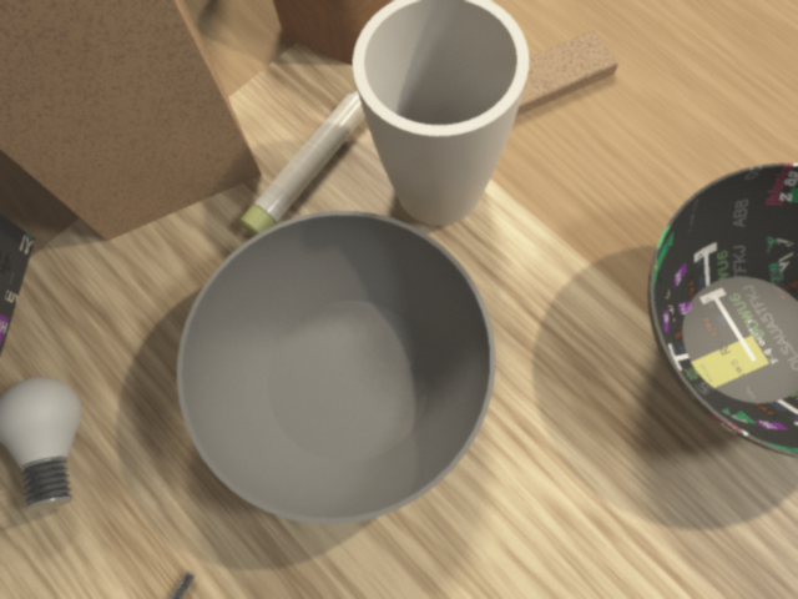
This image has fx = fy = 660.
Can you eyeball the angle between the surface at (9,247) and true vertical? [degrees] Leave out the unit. 0
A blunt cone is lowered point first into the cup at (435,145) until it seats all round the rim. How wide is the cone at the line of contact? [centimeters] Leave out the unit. 5.2
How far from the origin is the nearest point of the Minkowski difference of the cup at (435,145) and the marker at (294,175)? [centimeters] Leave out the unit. 2.8
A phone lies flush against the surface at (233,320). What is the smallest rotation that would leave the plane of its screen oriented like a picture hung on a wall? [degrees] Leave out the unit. 31
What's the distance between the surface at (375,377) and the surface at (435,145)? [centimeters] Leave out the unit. 10.6
